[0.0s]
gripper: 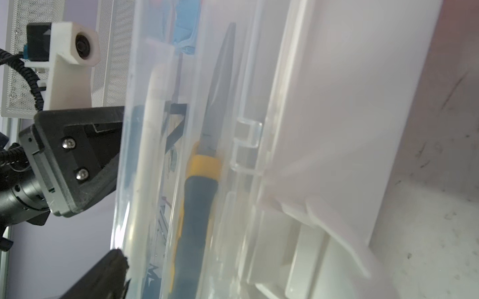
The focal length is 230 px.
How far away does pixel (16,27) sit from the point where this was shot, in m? Maybe 0.415 metres.
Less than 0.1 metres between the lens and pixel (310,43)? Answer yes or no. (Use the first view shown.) yes
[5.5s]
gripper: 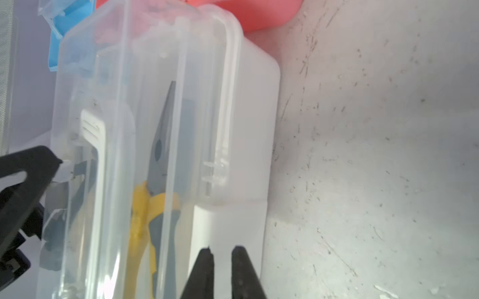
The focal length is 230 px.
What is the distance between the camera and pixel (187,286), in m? Roughly 0.075 metres.
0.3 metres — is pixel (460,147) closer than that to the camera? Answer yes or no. yes
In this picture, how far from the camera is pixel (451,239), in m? That's 0.135 metres.
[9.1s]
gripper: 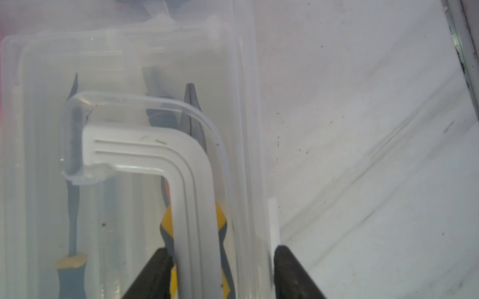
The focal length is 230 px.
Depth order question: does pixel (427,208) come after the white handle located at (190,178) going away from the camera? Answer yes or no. yes
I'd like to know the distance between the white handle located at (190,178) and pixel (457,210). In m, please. 0.286 metres
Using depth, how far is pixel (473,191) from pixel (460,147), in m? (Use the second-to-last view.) Roughly 0.022 metres.
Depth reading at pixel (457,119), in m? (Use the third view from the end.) Close to 0.128 metres.
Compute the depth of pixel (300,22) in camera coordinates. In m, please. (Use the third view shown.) Around 0.232 metres.
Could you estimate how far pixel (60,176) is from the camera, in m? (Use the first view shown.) It's about 0.147 metres away.
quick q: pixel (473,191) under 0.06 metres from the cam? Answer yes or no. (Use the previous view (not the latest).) no
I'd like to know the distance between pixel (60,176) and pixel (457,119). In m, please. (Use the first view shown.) Roughly 0.240 metres in a straight line.
